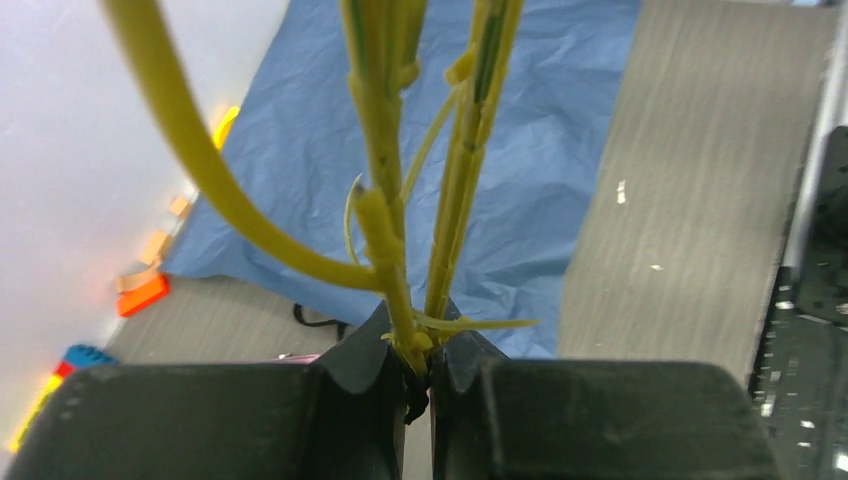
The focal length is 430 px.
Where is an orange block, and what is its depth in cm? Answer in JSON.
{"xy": [139, 297], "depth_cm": 58.8}
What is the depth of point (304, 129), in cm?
62.5
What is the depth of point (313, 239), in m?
0.542
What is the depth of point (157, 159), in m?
0.602
